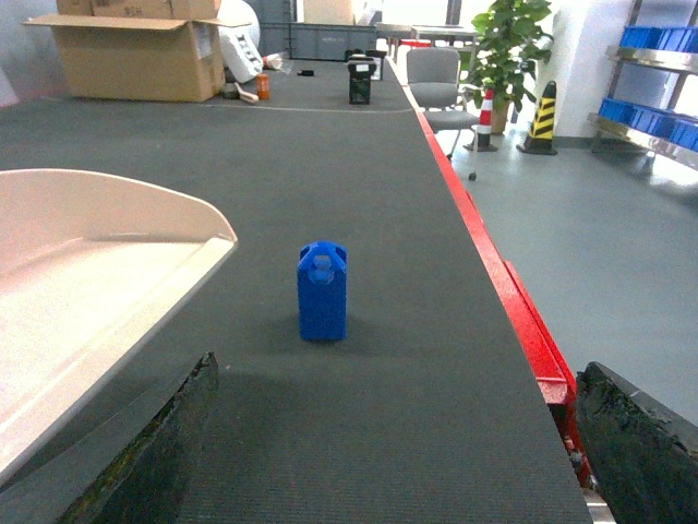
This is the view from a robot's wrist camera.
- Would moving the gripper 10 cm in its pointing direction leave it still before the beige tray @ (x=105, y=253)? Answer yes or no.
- yes
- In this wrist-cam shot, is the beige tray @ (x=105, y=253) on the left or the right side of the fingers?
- Left, as far as I can tell.
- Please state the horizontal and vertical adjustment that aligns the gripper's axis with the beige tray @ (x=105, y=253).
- Move 20.8 cm left and 8.8 cm down.
